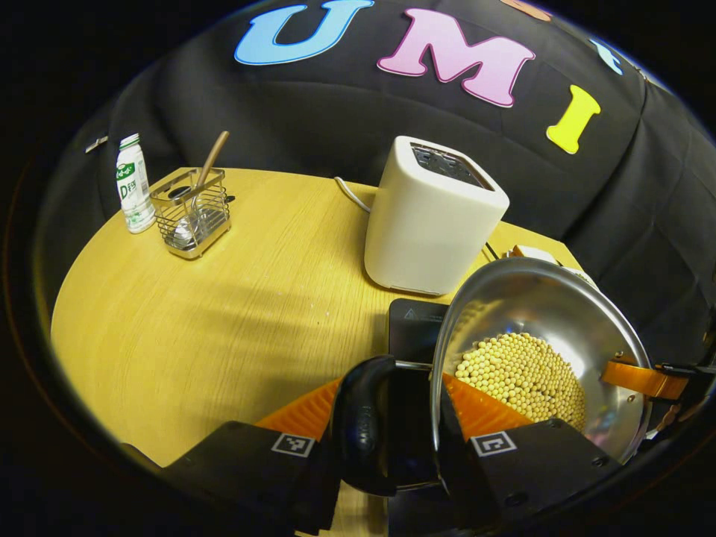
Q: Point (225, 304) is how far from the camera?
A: 24.7 cm
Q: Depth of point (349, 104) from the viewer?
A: 45.6 cm
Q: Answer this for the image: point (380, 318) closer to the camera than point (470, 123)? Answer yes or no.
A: yes
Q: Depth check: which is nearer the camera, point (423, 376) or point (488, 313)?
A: point (423, 376)
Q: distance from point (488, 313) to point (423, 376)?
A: 9.9 cm
